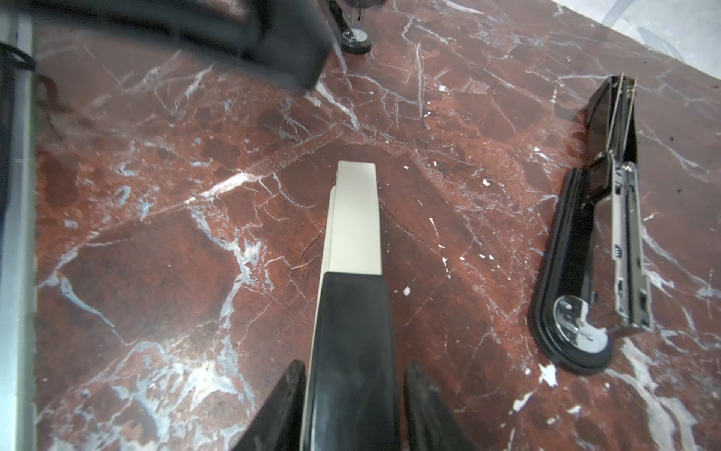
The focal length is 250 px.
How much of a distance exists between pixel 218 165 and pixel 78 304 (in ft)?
0.363

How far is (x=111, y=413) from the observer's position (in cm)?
11.5

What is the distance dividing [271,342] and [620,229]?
0.212 metres

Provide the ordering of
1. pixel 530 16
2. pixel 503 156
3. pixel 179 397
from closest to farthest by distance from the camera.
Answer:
pixel 179 397
pixel 503 156
pixel 530 16

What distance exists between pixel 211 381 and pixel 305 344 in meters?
0.047

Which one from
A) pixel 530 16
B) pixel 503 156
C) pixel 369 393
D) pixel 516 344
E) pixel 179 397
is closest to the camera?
pixel 369 393

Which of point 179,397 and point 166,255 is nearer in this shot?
point 179,397

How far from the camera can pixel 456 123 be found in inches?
9.56

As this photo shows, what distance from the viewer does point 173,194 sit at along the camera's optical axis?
178 mm

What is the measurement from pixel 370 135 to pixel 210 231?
0.479 ft

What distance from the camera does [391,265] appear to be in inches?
6.39

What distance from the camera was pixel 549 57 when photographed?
1.076 feet

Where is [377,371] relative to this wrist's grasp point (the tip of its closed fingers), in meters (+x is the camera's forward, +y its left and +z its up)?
(-0.016, -0.009, 0.009)

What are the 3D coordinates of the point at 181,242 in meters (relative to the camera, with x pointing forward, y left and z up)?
(0.160, 0.106, -0.009)

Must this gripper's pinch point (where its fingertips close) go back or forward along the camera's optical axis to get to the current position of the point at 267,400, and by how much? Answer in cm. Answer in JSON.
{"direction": "back", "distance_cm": 2.2}

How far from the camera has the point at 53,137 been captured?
0.196 metres

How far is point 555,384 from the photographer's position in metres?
0.135

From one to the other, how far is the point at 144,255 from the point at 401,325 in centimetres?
15.8

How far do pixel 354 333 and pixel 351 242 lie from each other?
40 mm

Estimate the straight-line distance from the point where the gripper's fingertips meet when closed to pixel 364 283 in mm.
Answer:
31

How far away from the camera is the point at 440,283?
0.159 metres

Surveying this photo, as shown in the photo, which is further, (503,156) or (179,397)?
(503,156)

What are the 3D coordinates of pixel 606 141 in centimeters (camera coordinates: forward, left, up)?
(20.6, -20.7, 6.5)

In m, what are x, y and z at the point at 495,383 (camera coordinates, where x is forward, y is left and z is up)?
(0.133, -0.075, -0.076)

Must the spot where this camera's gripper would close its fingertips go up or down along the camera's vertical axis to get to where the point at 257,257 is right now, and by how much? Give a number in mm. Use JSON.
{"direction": "up", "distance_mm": 33}

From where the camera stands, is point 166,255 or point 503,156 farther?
point 503,156

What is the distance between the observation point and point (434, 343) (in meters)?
0.141
